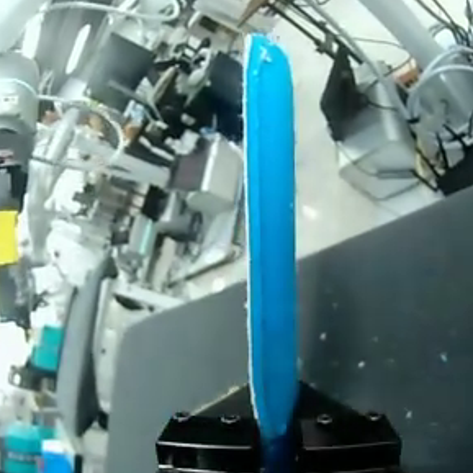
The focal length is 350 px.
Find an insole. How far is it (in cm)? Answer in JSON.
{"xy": [270, 236], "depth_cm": 7.8}
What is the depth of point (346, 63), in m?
0.90
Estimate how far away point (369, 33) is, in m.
1.63
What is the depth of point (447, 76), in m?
0.72
